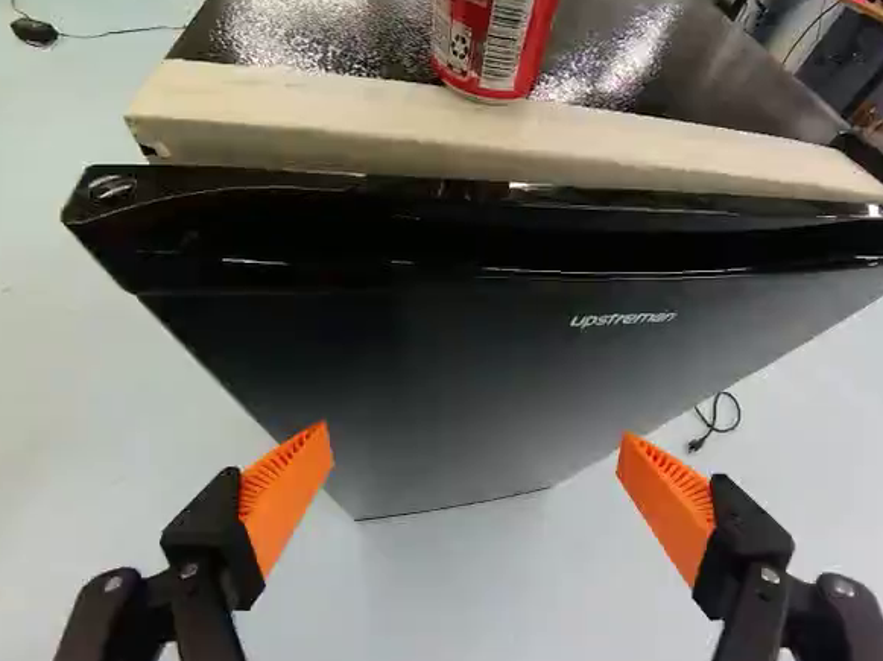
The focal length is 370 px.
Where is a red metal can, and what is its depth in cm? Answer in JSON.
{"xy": [493, 31], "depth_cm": 16.0}
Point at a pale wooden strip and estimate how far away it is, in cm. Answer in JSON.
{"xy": [329, 123], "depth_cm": 15.9}
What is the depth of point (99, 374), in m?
0.810
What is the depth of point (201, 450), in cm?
77.5
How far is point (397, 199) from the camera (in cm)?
16.0
